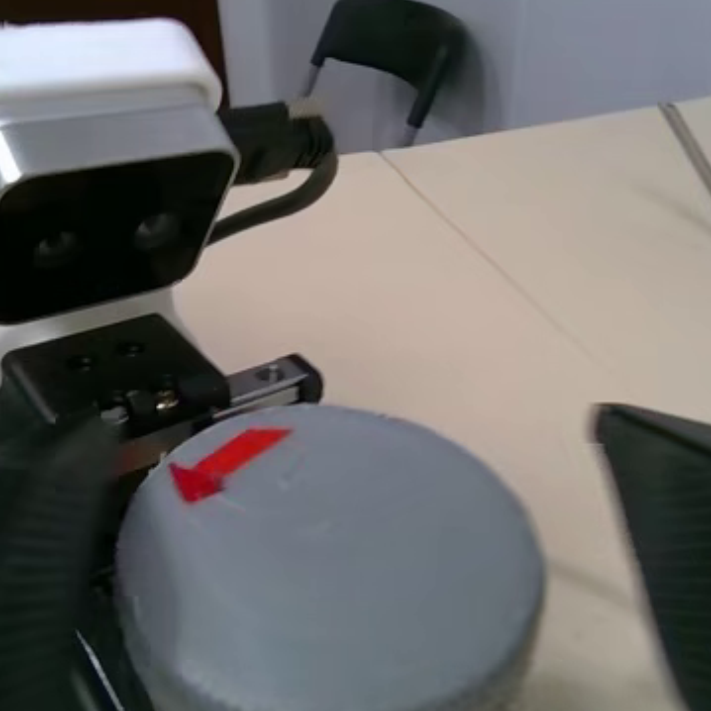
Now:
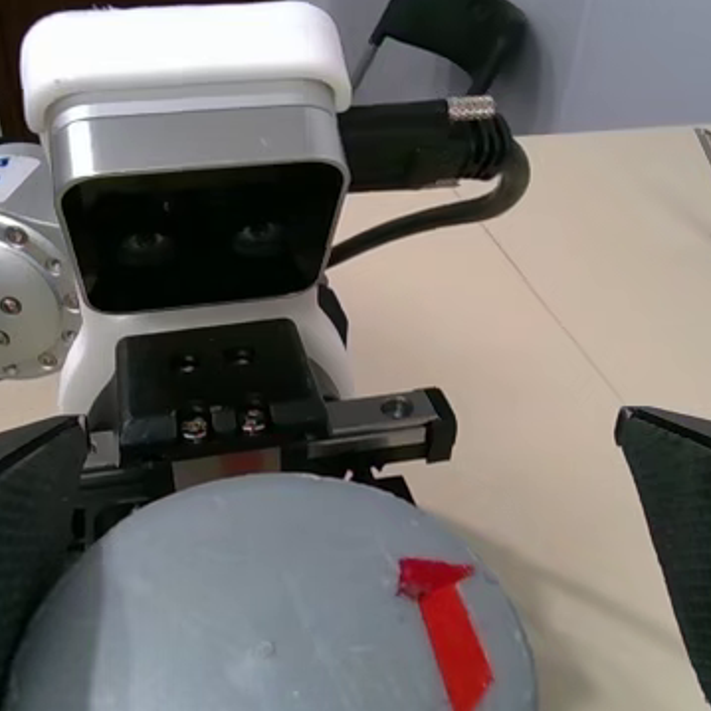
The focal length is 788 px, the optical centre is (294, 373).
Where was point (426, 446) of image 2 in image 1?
moved
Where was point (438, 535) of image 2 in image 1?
moved
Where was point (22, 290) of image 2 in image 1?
moved
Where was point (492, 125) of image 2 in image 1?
moved
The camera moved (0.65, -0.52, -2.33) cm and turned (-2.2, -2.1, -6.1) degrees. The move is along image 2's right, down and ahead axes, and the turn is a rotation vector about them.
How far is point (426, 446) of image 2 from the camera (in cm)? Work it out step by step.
Same point in image 1: it moved, so can't triangulate
Depth ≈ 14.6 cm
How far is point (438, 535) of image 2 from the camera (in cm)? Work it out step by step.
Same point in image 1: it moved, so can't triangulate
Depth ≈ 8.1 cm
